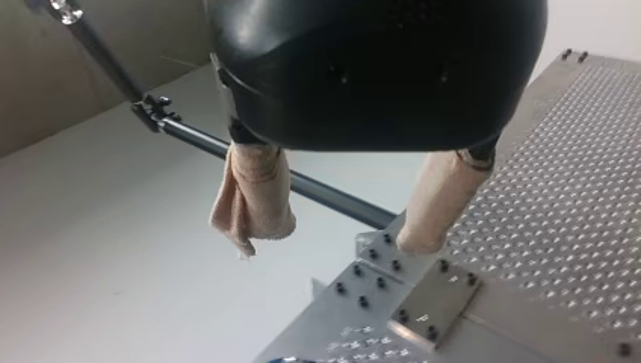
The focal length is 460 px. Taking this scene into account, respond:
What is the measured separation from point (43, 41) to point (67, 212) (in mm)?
889

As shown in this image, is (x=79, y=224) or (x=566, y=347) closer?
(x=566, y=347)

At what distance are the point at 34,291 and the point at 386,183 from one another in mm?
1199

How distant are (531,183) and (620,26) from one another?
0.650m

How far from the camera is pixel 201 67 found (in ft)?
9.065

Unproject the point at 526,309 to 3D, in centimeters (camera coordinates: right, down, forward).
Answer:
(19.1, 10.8, 43.8)

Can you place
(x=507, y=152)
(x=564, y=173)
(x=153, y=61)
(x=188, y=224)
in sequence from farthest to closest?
(x=153, y=61) → (x=188, y=224) → (x=507, y=152) → (x=564, y=173)

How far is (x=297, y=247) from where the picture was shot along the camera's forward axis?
149.2 cm

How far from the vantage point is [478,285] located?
464mm

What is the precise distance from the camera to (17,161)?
2.032m

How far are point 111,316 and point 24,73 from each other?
136.5 centimetres

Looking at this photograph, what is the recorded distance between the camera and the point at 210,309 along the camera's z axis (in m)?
1.309

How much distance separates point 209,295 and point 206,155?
80.4cm

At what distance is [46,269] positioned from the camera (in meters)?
1.479

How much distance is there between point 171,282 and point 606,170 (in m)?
1.192

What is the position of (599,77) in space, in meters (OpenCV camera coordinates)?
(0.486, -0.210, 0.819)

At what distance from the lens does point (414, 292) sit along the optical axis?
454 millimetres

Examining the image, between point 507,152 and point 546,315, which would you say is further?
point 507,152

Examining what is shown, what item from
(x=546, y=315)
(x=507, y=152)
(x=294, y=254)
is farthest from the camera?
(x=294, y=254)

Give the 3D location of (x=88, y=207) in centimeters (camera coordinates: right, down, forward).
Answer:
(-88.9, 4.5, 172.7)

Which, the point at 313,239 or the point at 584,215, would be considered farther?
the point at 313,239

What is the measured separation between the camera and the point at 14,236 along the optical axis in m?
1.621

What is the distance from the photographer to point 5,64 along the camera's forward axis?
1.972m
